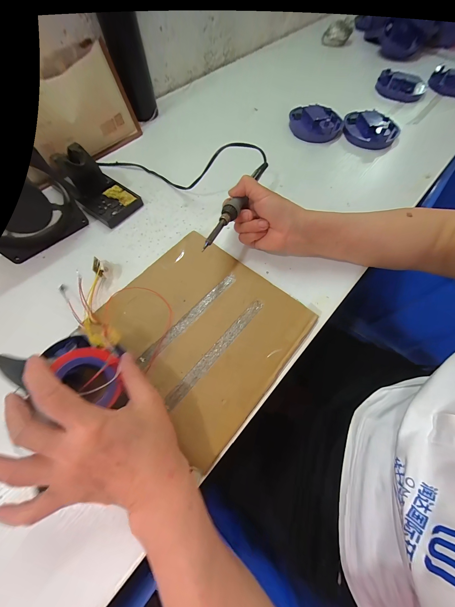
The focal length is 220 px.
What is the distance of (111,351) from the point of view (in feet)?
0.74

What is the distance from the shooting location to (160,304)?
291mm

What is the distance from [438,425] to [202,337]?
24.6 centimetres

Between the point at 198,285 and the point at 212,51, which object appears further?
the point at 212,51

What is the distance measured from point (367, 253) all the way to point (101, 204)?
1.362ft

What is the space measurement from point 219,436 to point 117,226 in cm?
33.5

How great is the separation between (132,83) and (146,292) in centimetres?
44.9

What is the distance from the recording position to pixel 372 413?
29.2cm

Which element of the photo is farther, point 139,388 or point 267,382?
point 267,382

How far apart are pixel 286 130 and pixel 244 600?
0.70 m

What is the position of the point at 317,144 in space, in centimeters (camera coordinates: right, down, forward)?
(18.2, -32.2, 44.7)

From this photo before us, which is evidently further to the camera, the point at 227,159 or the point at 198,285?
the point at 227,159

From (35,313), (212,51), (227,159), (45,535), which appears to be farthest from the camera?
(212,51)

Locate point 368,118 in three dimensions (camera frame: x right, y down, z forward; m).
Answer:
(0.299, -0.392, 0.469)

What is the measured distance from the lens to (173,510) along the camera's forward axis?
167 mm

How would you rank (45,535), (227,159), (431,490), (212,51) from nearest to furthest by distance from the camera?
(431,490) < (45,535) < (227,159) < (212,51)

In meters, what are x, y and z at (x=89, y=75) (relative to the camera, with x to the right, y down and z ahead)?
(-0.225, -0.371, 0.360)

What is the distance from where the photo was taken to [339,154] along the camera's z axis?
0.44m

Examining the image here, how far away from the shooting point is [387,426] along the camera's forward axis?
26.9cm

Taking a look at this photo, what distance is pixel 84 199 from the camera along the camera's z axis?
1.173ft

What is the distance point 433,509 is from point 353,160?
0.53 meters

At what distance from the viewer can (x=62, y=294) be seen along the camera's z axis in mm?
303

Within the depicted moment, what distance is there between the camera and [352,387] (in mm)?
426
